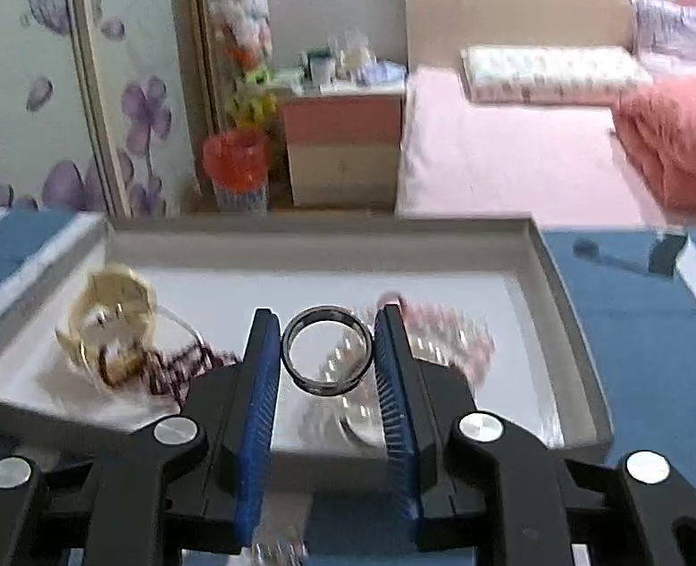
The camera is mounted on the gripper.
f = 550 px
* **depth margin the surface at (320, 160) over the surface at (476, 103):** 0.35 meters
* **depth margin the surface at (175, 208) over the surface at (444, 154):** 0.71 meters
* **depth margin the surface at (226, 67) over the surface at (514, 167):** 0.81 meters
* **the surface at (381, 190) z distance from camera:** 2.05 meters
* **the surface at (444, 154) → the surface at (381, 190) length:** 0.69 meters
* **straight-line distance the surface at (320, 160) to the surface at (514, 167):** 0.93 meters
